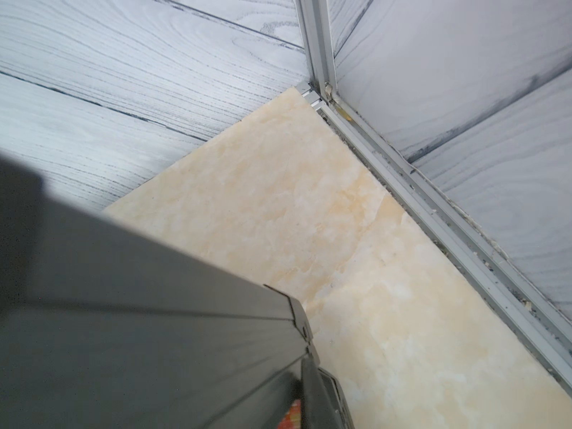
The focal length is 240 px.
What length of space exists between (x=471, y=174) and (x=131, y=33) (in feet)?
1.279

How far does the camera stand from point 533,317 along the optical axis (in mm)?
188

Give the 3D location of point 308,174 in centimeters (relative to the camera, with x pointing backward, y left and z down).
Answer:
(-29.0, -2.8, -4.4)

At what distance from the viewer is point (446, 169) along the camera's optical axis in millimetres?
255

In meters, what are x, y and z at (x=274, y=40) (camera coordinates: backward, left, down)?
(-0.328, 0.015, -0.216)

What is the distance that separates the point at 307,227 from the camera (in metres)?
0.259

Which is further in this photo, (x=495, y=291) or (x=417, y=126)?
(x=417, y=126)

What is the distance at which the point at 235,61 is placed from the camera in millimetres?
332

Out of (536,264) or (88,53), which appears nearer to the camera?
(536,264)

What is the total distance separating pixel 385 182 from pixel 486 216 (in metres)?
0.100

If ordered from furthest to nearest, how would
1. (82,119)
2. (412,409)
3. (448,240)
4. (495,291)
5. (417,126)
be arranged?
(82,119), (417,126), (448,240), (495,291), (412,409)

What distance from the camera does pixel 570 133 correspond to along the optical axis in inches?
5.97

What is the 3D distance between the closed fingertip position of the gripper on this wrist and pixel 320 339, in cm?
12.6

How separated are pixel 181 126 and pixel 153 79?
0.216ft

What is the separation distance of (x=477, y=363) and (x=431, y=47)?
0.790ft

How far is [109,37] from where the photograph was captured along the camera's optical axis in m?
0.277

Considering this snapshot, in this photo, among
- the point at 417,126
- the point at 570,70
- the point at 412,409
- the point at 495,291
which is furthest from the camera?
the point at 417,126

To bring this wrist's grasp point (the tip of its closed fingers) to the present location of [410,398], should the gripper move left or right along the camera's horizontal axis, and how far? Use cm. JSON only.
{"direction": "right", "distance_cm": 8.9}

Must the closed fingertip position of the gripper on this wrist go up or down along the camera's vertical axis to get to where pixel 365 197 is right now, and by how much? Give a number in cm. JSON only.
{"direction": "up", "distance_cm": 7.0}

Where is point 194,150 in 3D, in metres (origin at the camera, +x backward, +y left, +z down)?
(-0.379, 0.142, -0.092)

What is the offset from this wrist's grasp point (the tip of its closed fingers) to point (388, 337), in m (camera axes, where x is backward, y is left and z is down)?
(-0.099, -0.082, 0.041)

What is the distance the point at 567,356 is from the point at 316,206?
0.724ft

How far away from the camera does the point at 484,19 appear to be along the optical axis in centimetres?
16.7

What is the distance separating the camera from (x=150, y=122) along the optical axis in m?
0.349

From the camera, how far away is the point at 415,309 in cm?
19.6

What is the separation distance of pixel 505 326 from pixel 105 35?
0.460 m

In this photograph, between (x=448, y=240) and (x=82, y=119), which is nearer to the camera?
(x=448, y=240)
